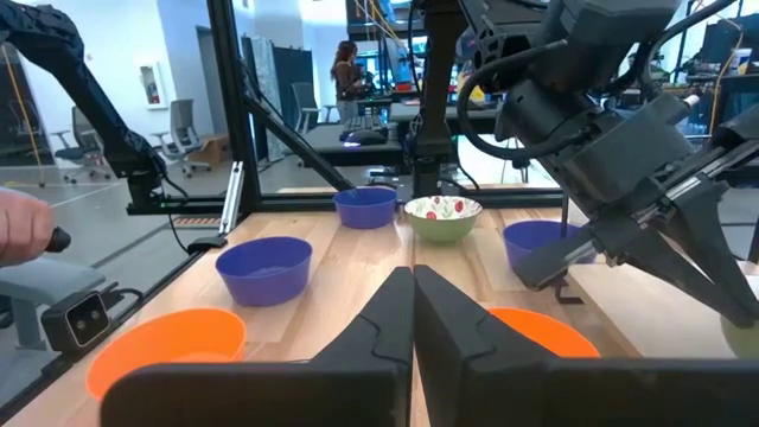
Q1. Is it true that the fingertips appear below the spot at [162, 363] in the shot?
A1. No.

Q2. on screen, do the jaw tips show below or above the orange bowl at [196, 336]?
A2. Above.

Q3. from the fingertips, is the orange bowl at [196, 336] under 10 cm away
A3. No.

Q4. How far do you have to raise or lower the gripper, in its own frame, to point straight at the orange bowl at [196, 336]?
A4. Down by 17.6 cm.

